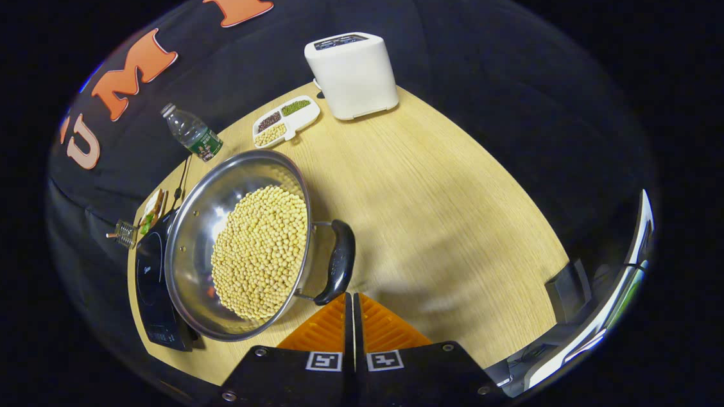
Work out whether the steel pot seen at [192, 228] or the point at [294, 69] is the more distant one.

The point at [294, 69].

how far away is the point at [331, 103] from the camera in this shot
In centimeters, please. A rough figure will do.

Approximately 31 centimeters.

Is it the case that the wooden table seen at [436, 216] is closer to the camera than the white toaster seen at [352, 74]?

Yes.

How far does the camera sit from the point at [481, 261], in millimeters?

Approximately 177 millimeters.

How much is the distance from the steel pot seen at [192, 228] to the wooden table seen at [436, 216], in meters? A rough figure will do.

Approximately 0.36 meters.

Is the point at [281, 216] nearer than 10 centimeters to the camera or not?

No.

